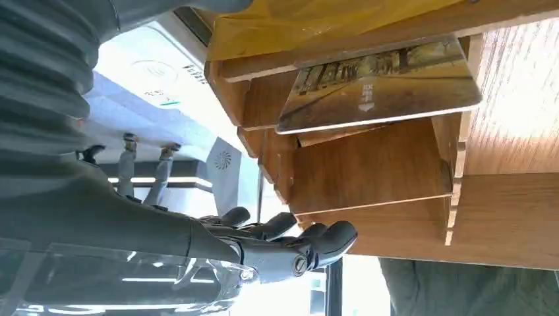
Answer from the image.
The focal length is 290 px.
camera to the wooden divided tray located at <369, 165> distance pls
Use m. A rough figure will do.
Estimated at 0.18m.
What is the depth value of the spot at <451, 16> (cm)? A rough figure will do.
Somewhere near 9cm.
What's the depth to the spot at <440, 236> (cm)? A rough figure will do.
The spot at <440, 236> sits about 20cm away.
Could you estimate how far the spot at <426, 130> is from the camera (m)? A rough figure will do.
It's 0.17m away.
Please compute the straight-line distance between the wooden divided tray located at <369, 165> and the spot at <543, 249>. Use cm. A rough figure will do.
About 12cm apart.
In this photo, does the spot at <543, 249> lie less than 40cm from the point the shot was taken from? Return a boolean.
True
